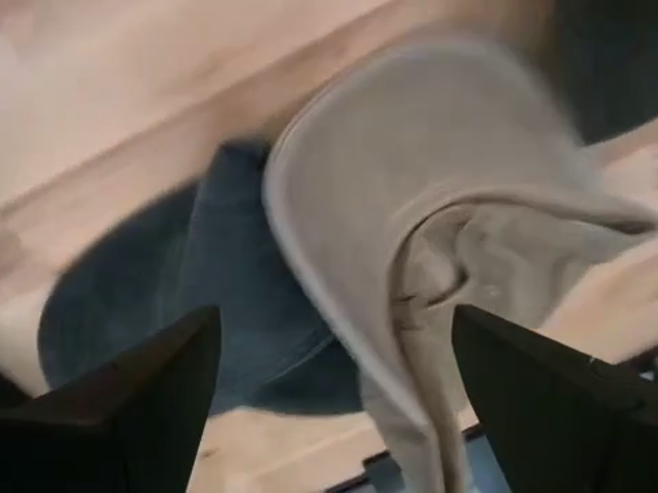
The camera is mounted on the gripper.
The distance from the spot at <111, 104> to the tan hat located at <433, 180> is one hundred sixty millimetres.
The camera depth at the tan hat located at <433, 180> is two hundred twenty-seven millimetres.
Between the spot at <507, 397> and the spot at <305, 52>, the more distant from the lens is the spot at <305, 52>.
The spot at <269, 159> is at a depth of one hundred eighty-eight millimetres.
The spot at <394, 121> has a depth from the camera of two hundred fifteen millimetres.
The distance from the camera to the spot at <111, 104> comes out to two hundred one millimetres.
